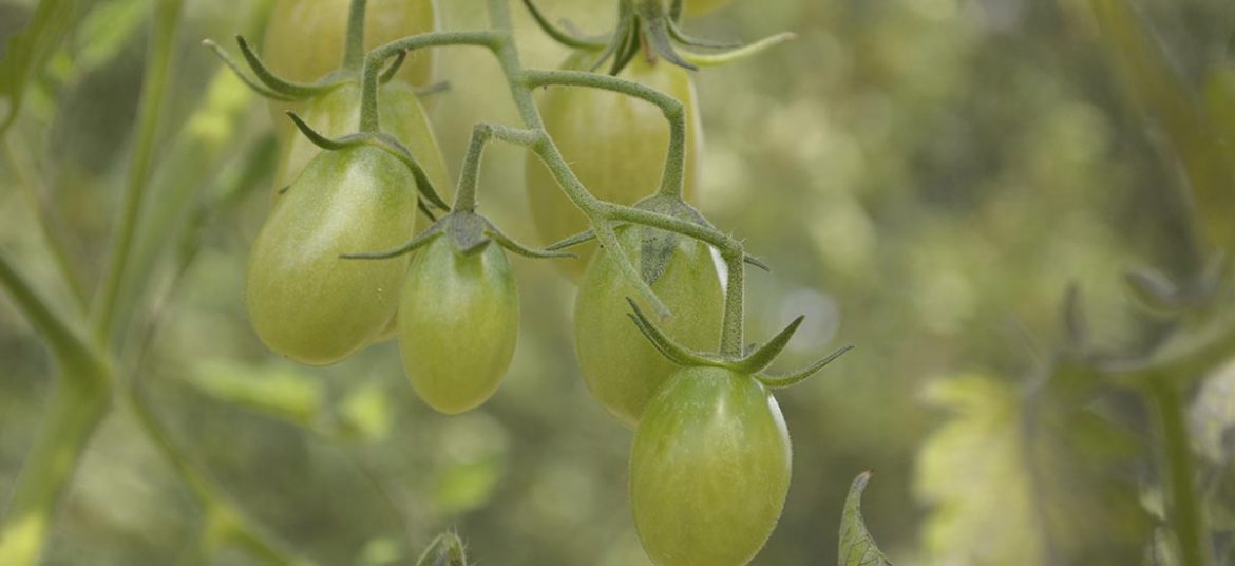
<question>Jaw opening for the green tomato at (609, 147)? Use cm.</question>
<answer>2.8 centimetres</answer>
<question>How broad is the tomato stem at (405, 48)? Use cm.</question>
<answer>0.2 centimetres</answer>
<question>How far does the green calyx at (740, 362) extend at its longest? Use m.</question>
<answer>0.030 metres</answer>
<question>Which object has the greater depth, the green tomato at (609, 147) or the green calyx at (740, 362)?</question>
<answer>the green tomato</answer>
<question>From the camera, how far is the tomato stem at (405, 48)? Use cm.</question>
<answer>30.0 centimetres</answer>
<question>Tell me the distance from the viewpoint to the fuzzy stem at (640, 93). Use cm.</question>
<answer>29.6 centimetres</answer>
